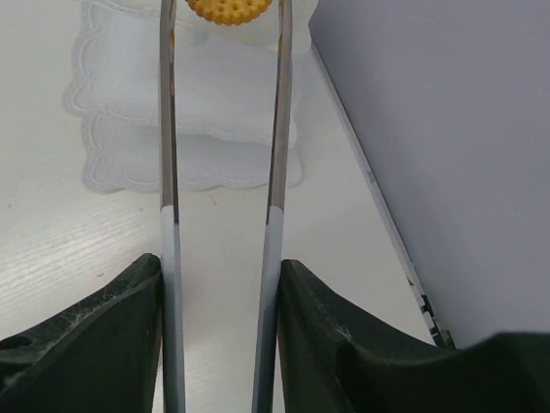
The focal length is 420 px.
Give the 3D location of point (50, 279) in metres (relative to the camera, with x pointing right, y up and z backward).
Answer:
(-0.248, -0.080, -0.441)

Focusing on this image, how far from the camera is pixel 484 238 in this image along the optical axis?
479 mm

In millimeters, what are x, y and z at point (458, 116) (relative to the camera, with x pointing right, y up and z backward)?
(181, 90, -444)

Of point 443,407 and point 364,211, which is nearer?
point 443,407

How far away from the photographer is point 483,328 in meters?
0.530

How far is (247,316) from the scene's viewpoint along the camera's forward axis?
0.489 metres

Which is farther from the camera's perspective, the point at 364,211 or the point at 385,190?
the point at 385,190

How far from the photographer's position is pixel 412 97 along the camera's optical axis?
490mm

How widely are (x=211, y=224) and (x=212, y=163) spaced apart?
7.1 cm

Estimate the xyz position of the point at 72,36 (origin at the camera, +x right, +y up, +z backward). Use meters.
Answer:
(-0.237, 0.198, -0.468)

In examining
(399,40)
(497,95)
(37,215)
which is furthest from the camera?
(399,40)

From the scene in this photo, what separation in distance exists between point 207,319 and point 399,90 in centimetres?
34.2

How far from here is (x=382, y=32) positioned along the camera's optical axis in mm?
490

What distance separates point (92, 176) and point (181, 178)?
0.101 m

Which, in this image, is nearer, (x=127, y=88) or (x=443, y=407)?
(x=443, y=407)

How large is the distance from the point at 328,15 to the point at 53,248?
445 millimetres

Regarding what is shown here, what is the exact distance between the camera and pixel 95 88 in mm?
334

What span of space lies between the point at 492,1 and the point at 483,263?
10.55 inches

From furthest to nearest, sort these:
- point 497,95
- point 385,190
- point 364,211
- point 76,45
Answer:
point 385,190
point 364,211
point 497,95
point 76,45

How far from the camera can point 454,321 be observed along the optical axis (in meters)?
0.564

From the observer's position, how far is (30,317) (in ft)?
1.421

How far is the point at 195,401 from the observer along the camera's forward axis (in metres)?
0.468

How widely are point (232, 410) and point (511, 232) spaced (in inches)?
13.76
